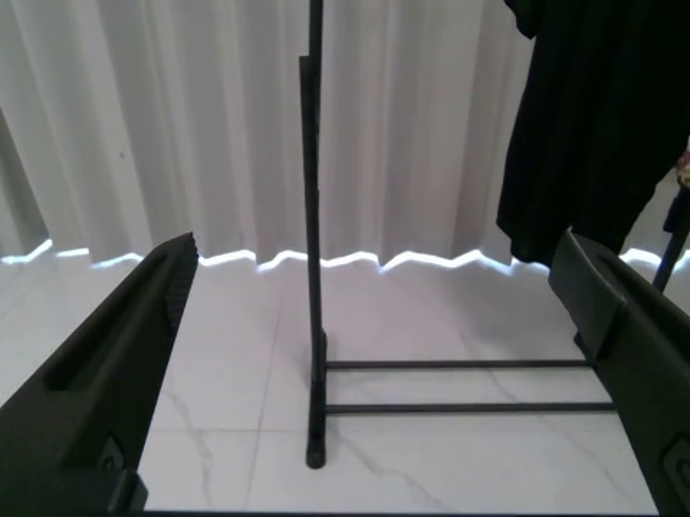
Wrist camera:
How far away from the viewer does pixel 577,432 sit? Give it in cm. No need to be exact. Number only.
104
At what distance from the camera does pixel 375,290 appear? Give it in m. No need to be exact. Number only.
1.45
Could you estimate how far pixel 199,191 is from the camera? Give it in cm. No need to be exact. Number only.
142
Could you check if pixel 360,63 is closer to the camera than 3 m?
yes
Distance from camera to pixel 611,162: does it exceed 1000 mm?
no
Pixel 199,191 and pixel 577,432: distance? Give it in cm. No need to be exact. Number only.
120
